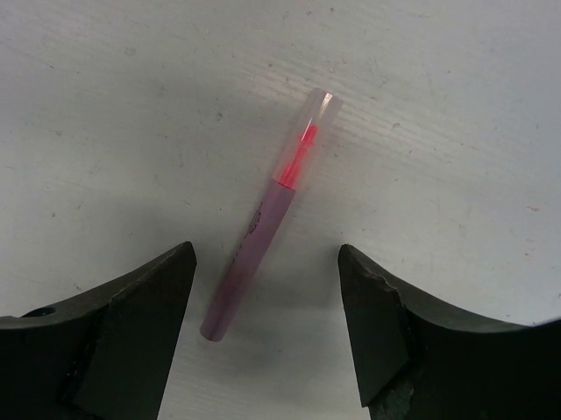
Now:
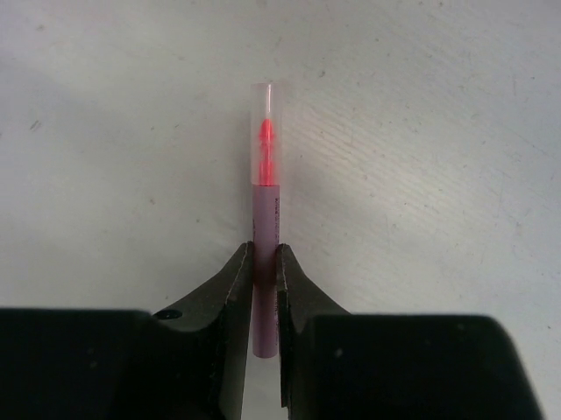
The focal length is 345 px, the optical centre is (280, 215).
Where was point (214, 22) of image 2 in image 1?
[82, 82]
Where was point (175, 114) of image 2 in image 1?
[72, 193]
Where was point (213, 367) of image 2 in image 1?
on the gripper
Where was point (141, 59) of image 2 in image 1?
[14, 142]
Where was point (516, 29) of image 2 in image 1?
[422, 19]
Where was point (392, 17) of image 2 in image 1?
[282, 33]
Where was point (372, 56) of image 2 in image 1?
[270, 83]
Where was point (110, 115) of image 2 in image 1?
[0, 211]
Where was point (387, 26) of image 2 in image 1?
[278, 45]
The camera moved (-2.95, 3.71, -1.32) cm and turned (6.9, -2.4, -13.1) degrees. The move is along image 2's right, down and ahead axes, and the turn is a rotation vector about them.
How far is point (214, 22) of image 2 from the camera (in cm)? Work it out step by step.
Match in image 1: (82, 82)
Lens distortion: small
Corrected for the turn = (82, 82) rotated by (-6.9, 2.4, 13.1) degrees = (137, 93)
Parallax in x = 137 - 214 = -77 px
Pixels from centre = 137 - 280 = -143 px
Depth = (focal length * move right - pixels from centre * move ahead) / parallax = (345 * (-2.95) - (-143) * (-1.32)) / (-77) = (-1017.75 - 188.76) / (-77) = -1206.51 / (-77) = 15.7 cm
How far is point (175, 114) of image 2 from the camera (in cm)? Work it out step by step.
Match in image 1: (72, 193)
Lens distortion: small
Corrected for the turn = (72, 193) rotated by (-6.9, 2.4, 13.1) degrees = (98, 191)
Parallax in x = 98 - 175 = -77 px
Pixels from centre = 98 - 280 = -182 px
Depth = (focal length * move right - pixels from centre * move ahead) / parallax = (345 * (-2.95) - (-182) * (-1.32)) / (-77) = (-1017.75 - 240.24) / (-77) = -1257.99 / (-77) = 16.3 cm
